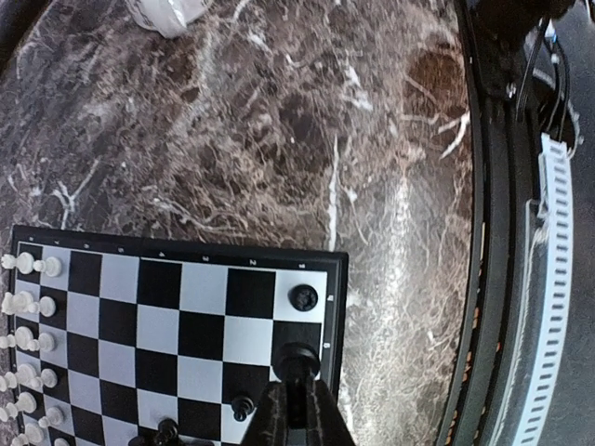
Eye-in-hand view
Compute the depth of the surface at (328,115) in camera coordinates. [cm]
23.8 cm

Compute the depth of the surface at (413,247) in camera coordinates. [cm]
22.3 cm

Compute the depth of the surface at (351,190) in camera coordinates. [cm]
22.9 cm

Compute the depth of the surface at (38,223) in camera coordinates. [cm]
22.3 cm

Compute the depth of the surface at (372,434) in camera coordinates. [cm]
20.2 cm

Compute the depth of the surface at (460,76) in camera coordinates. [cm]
24.6 cm

